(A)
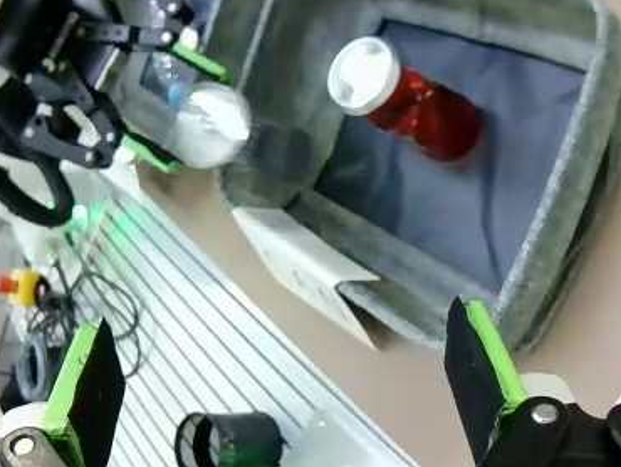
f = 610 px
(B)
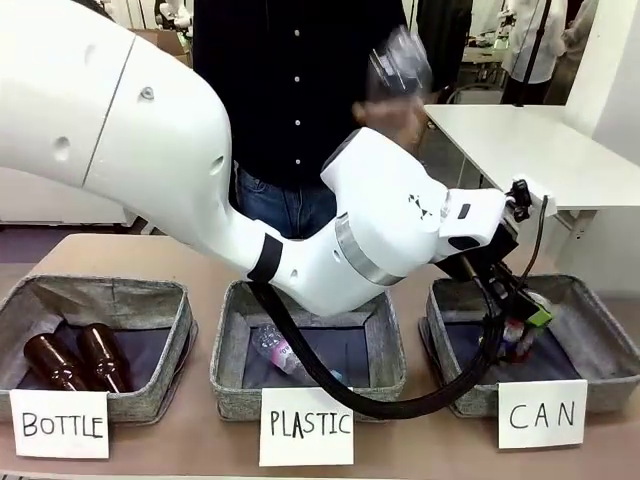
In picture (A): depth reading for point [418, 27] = 49.3 cm
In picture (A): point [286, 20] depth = 48.9 cm
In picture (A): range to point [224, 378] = 79.2 cm
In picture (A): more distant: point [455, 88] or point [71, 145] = point [455, 88]
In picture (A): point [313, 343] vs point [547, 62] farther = point [313, 343]
